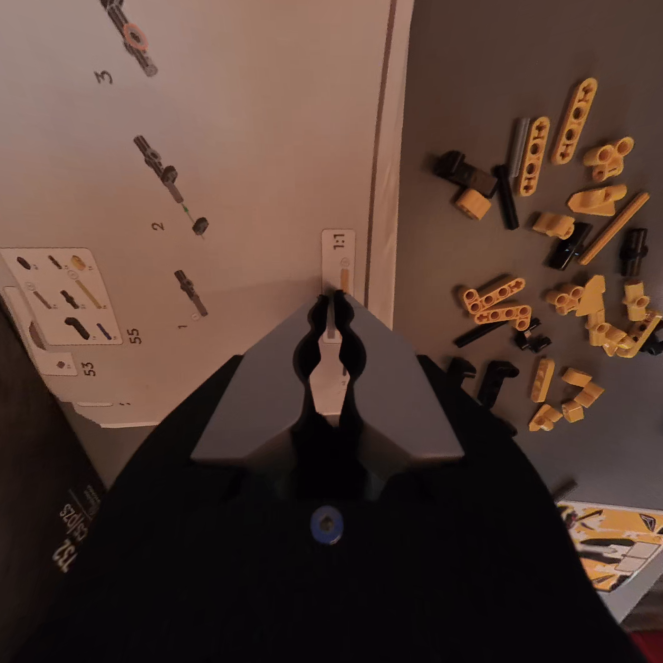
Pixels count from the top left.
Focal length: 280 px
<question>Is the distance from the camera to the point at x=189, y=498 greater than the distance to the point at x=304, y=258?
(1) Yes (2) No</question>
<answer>(2) No</answer>
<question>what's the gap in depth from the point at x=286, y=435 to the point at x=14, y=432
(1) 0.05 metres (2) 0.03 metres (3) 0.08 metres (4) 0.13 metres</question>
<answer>(3) 0.08 metres</answer>
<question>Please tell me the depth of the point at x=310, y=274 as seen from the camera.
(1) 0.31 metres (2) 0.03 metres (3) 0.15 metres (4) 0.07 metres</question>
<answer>(3) 0.15 metres</answer>
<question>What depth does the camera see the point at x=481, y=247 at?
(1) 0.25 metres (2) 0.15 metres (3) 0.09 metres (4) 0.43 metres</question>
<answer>(2) 0.15 metres</answer>
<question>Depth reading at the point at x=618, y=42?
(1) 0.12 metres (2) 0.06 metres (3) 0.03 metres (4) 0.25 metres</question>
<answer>(1) 0.12 metres</answer>
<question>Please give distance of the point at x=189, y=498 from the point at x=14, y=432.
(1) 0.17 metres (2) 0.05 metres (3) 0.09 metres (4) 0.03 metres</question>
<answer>(1) 0.17 metres</answer>
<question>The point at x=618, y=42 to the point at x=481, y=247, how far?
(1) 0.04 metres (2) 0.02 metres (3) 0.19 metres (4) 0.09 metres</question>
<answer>(4) 0.09 metres</answer>
